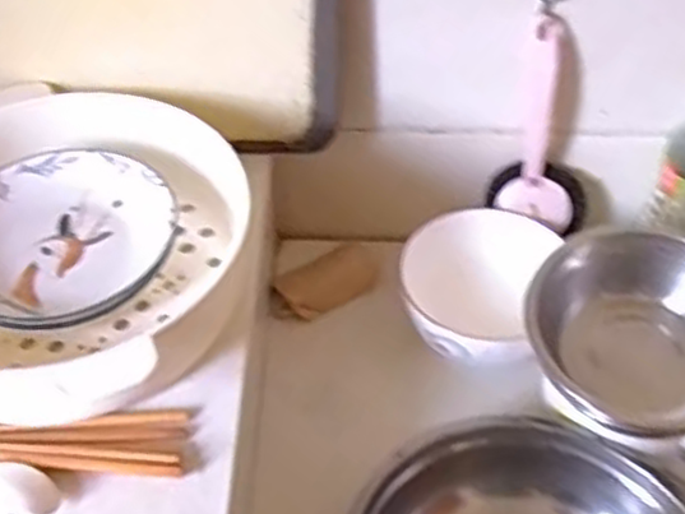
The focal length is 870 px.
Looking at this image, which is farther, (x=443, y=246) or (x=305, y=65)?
(x=443, y=246)

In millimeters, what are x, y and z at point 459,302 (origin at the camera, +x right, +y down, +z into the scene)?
(101, 41, 805)

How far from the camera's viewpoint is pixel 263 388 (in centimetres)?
80.4

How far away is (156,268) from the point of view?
0.627m

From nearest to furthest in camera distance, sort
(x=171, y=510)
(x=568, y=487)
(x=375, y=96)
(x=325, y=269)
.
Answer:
(x=171, y=510)
(x=568, y=487)
(x=375, y=96)
(x=325, y=269)

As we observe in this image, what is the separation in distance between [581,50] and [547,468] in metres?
0.348

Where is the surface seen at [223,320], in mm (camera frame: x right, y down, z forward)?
(-90, 46, 635)

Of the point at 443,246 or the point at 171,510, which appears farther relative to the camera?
the point at 443,246

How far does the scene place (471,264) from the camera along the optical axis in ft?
2.657

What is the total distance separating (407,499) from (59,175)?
37.7 centimetres

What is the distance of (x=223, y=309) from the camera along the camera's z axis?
635mm

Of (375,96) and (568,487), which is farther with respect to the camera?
(375,96)

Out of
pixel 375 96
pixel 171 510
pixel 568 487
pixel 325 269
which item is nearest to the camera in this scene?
pixel 171 510

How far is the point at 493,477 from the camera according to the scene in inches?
26.26

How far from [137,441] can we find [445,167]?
1.827 ft

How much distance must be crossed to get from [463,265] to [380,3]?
0.248 meters

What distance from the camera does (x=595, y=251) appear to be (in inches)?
27.55

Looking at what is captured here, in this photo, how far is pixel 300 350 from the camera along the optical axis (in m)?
0.838

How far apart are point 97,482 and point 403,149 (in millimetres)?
559

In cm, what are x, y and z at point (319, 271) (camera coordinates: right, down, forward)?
(-2.6, 1.3, 85.3)

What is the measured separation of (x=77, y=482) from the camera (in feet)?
1.822

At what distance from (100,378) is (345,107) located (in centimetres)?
34.1

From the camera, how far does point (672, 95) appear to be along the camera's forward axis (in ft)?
2.531
